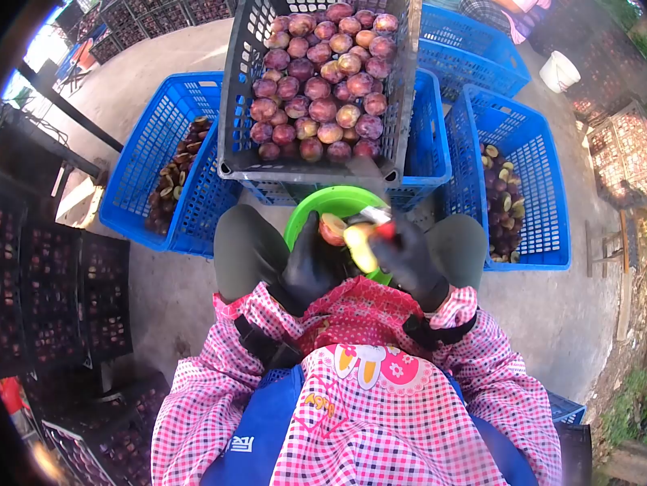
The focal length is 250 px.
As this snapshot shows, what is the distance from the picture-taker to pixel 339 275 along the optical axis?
38.8 cm

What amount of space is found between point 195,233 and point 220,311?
1.048 ft

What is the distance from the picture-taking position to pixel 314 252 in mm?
366

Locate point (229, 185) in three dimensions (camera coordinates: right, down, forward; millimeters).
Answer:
(-312, -188, 765)

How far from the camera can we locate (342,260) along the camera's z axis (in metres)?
0.39

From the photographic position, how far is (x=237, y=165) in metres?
0.46

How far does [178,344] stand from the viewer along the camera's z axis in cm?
77.5

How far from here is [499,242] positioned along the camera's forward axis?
2.308ft

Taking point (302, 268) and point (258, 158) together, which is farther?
point (258, 158)

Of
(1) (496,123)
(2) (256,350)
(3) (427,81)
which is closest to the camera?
(2) (256,350)

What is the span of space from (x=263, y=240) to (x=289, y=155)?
0.773 feet

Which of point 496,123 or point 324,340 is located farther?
point 496,123

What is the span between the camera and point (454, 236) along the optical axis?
388 millimetres

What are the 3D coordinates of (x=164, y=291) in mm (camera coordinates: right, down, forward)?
(-624, 178, 808)

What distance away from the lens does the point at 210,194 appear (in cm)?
67.1

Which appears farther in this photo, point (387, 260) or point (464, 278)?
point (464, 278)

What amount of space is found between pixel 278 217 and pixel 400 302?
0.56 meters

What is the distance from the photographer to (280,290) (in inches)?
13.87

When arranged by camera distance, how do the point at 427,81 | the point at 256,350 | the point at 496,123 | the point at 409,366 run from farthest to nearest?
the point at 496,123
the point at 427,81
the point at 256,350
the point at 409,366

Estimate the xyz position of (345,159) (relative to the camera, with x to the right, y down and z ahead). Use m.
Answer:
(0.048, -0.196, 0.557)

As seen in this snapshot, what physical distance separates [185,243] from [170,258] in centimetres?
30.9

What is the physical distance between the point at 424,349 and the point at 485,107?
0.76 meters

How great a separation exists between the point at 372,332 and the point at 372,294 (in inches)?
3.83
